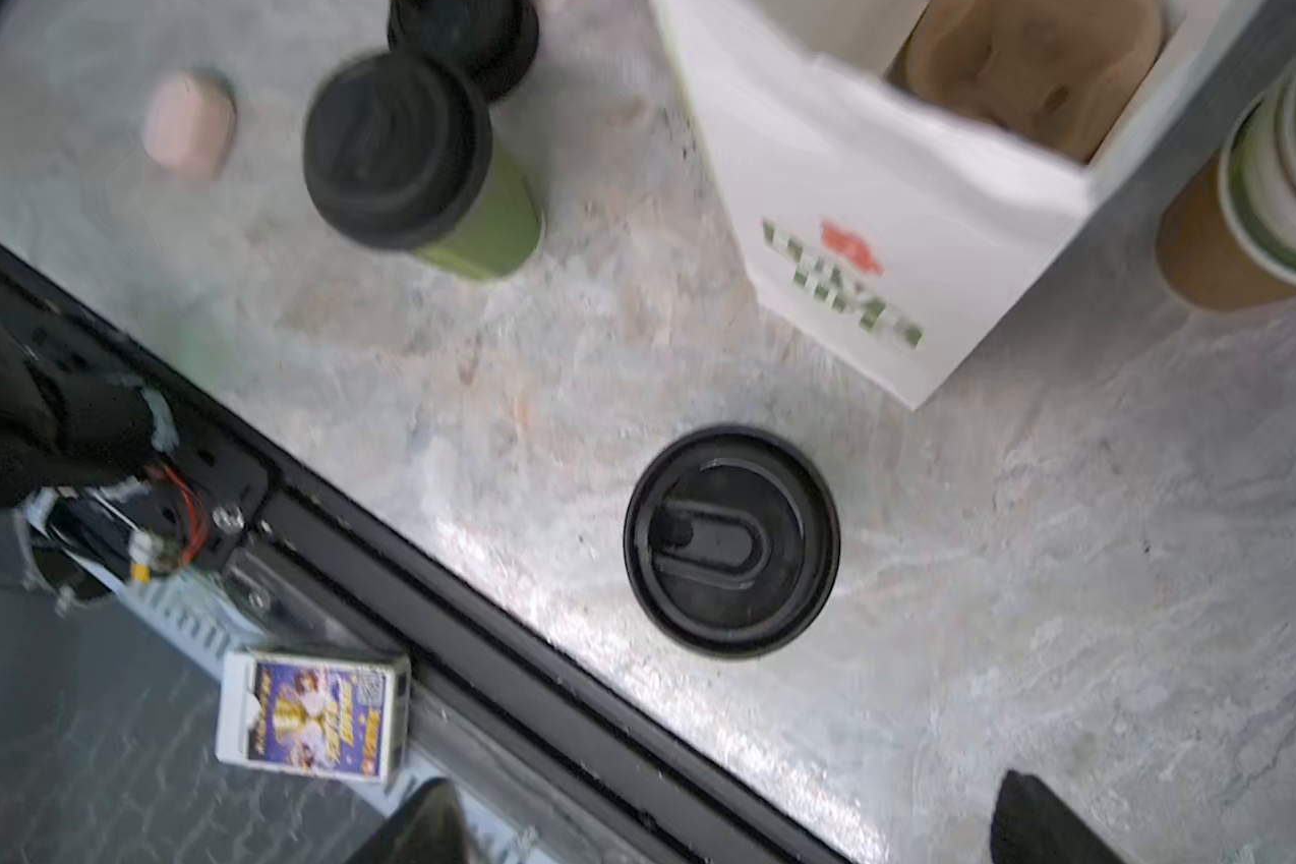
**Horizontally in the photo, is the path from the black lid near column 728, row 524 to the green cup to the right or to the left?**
Left

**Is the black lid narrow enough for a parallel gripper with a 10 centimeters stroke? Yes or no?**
Yes

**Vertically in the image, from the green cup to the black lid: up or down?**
Down

